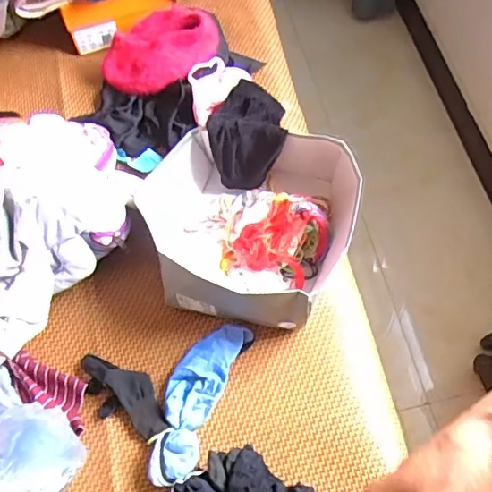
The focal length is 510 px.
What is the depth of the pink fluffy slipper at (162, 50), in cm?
93.7
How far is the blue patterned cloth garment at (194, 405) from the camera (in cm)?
71.3
